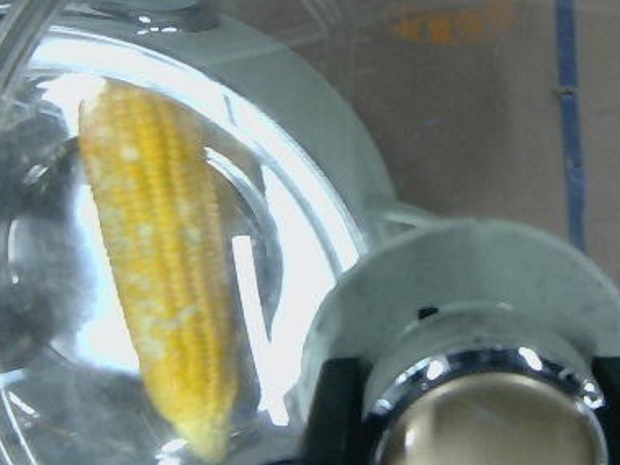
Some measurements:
Query: What's the grasp width for the corn?
Result: 4.8 cm
Query: Distance from camera: which is greater, the lid @ (593, 35) or the corn?
Result: the lid
